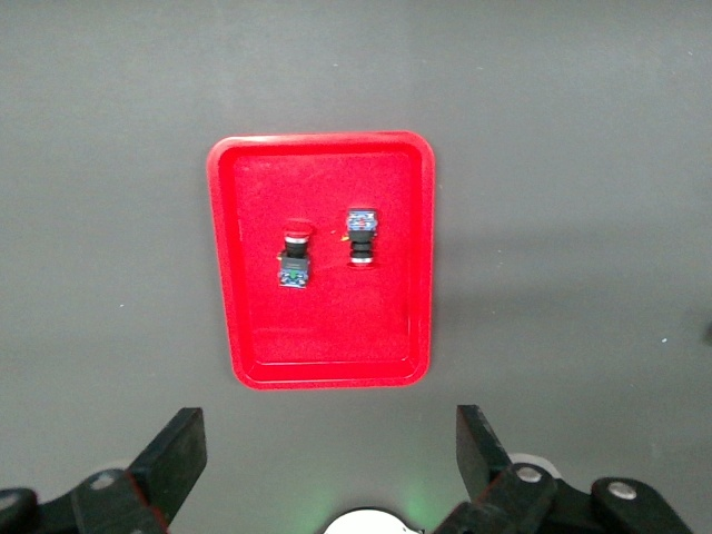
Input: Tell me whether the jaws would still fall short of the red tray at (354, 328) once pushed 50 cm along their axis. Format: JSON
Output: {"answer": false}
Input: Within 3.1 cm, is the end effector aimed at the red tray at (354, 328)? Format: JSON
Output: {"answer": false}
